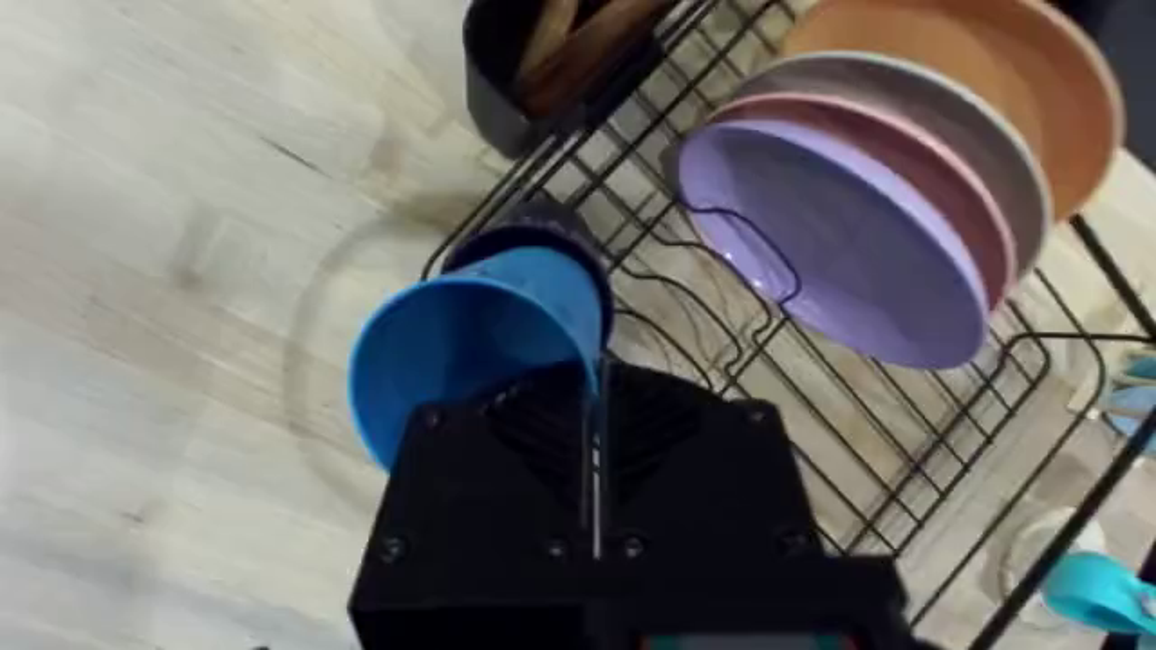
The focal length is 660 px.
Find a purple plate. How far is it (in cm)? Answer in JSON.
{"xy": [893, 298], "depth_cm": 38.3}
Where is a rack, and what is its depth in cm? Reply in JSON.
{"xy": [896, 430], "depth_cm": 51.7}
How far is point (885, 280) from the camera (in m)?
0.378
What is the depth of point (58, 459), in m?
0.347
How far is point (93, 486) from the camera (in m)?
0.353
